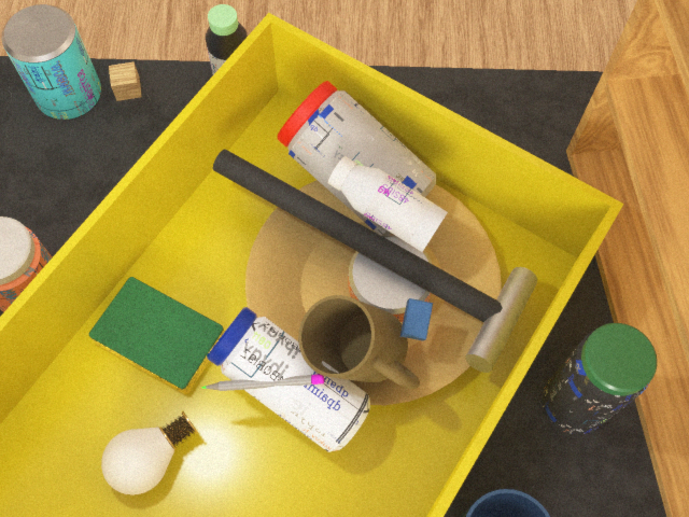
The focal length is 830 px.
The jar at (x=352, y=138) — depth? No need to be exact. 79 centimetres.
Find the depth of the bottle at (x=388, y=203). No need to be exact. 75 centimetres.
How far from the camera would you say the spot at (x=68, y=94) is? No need to be exact. 89 centimetres.
Give me the depth of the hammer at (x=396, y=260). No need to be exact. 80 centimetres.
What depth does the camera see the bulb at (x=142, y=456) at? No need to be exact. 73 centimetres.
